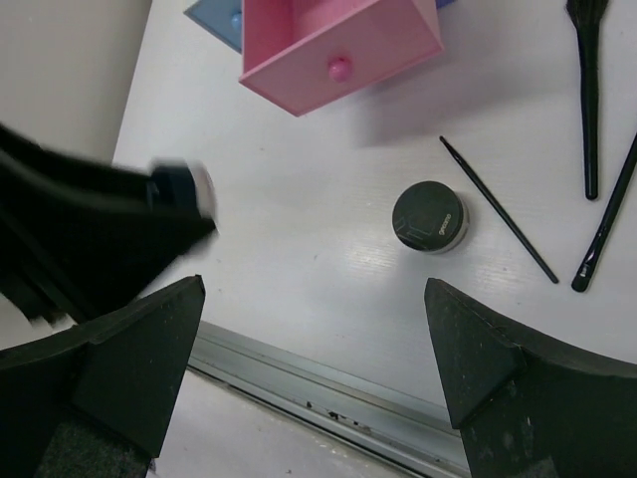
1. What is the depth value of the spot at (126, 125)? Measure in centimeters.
76.3
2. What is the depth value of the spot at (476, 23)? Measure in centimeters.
37.1
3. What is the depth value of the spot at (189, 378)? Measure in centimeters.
51.5
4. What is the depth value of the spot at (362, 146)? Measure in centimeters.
42.3
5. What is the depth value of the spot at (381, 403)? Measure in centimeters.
36.5
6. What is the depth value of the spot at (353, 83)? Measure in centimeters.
32.8
